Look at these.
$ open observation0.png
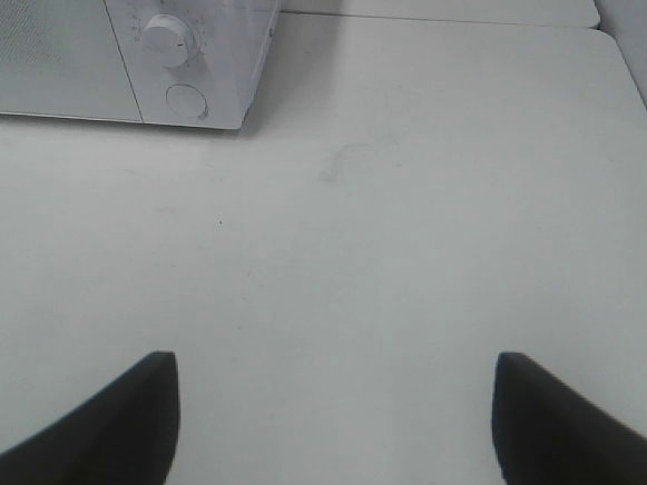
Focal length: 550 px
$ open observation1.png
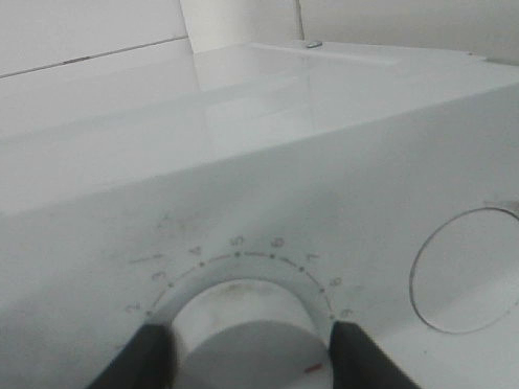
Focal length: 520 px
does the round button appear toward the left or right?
right
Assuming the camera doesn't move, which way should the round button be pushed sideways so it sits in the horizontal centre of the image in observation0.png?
right
